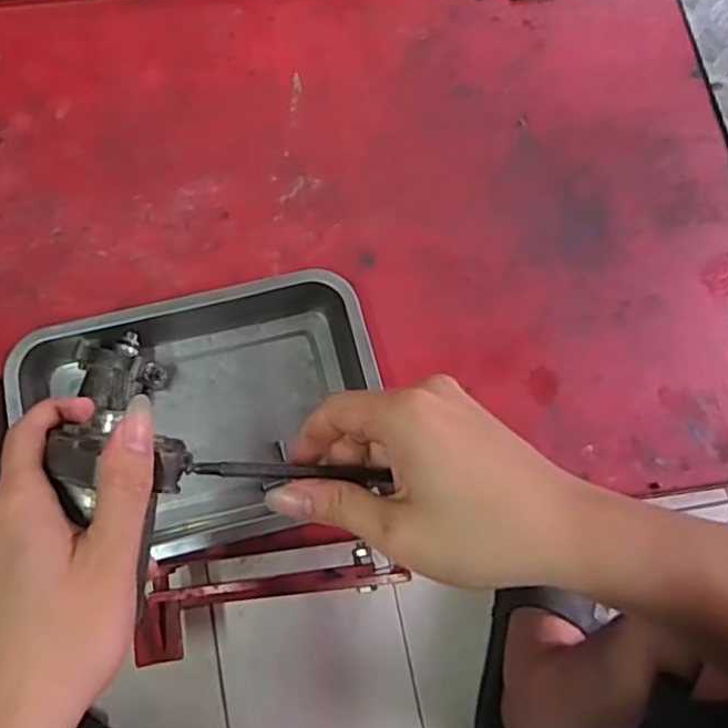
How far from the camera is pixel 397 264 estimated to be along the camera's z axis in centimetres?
69.3

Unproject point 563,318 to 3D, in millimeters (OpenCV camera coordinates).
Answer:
(188, -45, 699)

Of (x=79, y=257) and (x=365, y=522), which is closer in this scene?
(x=365, y=522)

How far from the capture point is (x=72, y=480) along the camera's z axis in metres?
0.295

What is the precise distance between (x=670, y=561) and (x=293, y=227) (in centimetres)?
48.2

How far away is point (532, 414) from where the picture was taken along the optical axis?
2.196 ft

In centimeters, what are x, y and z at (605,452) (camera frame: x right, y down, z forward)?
(21.4, 7.8, 66.7)

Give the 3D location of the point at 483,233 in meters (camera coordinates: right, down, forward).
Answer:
(0.117, -0.132, 0.715)

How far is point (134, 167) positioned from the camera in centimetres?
67.1

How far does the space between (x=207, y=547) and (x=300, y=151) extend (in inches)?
15.55

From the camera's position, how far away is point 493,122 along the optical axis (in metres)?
0.745

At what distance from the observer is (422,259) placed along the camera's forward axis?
0.699m

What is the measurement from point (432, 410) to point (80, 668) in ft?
0.573

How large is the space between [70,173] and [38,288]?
4.79 inches

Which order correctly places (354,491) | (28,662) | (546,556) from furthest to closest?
(354,491)
(546,556)
(28,662)

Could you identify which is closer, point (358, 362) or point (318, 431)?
point (318, 431)

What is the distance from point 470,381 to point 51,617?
46.6 cm

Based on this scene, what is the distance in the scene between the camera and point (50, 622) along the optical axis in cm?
26.3

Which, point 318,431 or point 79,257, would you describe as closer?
point 318,431

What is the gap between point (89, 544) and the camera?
276 millimetres

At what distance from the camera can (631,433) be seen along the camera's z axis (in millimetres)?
676

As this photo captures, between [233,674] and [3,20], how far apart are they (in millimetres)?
742

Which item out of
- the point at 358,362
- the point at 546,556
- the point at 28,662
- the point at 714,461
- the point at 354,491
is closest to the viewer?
the point at 28,662
